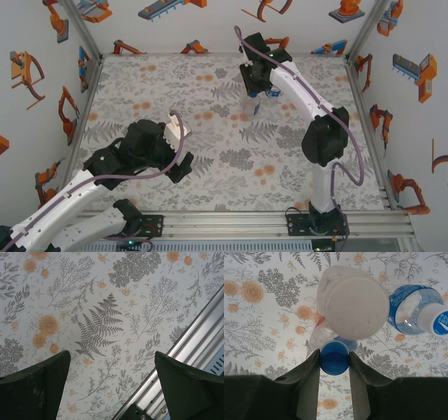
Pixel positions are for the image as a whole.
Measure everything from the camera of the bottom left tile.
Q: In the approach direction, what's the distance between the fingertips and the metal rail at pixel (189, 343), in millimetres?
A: 116
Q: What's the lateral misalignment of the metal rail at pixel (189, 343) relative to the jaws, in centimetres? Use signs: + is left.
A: -18.4
